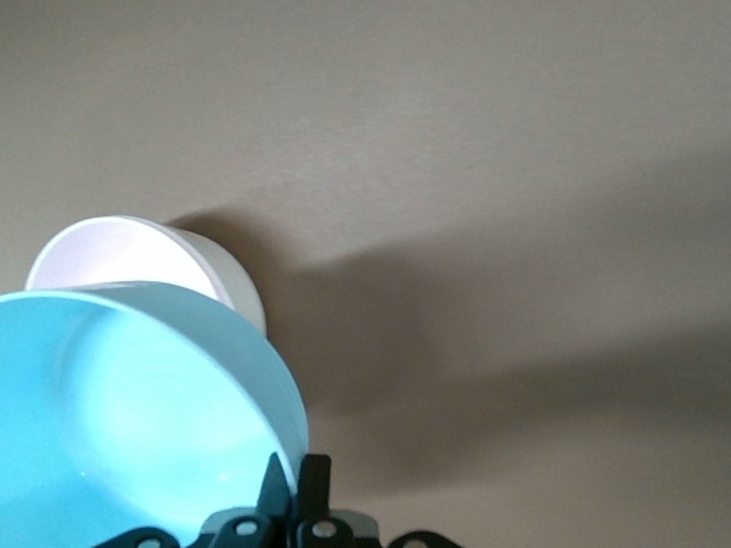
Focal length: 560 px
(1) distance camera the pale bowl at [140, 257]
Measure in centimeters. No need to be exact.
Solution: 27 centimeters.
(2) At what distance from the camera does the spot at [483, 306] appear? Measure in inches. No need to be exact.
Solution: 10 inches.
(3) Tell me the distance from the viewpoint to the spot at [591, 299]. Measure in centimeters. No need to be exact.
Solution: 24 centimeters.
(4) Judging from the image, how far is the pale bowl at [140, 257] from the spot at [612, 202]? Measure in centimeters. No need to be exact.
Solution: 22 centimeters.
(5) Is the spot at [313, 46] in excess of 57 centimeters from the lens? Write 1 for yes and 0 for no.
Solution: 0
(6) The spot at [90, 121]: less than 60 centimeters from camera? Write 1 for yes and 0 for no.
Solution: 1
